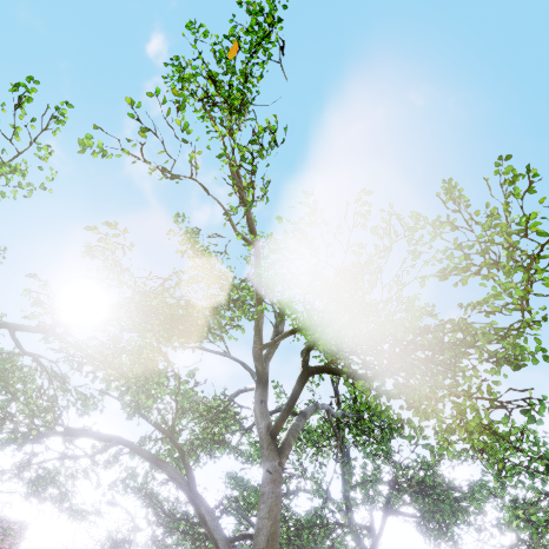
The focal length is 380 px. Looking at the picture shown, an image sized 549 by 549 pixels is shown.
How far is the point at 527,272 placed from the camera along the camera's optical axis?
6210 millimetres

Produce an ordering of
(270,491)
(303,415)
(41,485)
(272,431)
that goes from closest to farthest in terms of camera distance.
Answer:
(270,491)
(272,431)
(303,415)
(41,485)

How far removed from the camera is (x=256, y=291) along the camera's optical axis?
9.27m

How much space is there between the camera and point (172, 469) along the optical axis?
7719mm

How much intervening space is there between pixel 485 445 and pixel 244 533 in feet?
17.7

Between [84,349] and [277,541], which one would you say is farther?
[277,541]

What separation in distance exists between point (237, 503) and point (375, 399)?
48.4ft

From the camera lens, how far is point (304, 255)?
753 cm

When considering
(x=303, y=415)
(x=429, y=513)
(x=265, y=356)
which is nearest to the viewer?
(x=303, y=415)

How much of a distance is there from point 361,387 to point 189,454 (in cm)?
517

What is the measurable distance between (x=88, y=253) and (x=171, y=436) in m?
4.02

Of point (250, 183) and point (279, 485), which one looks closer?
point (279, 485)

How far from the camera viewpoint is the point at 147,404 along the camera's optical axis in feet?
17.7

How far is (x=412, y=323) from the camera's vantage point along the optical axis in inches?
252

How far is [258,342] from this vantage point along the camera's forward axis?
899cm

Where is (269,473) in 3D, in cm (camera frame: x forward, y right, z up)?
(670, -13, -354)

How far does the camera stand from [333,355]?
8.05m

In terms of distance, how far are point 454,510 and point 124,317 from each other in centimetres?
1355

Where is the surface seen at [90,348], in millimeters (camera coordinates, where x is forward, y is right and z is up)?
(5132, -2644, -1058)

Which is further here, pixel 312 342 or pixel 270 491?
pixel 312 342

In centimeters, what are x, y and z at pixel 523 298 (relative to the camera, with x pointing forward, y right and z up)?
(636, 387, -39)

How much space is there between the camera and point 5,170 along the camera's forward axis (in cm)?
676

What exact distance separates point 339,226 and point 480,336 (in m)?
2.85
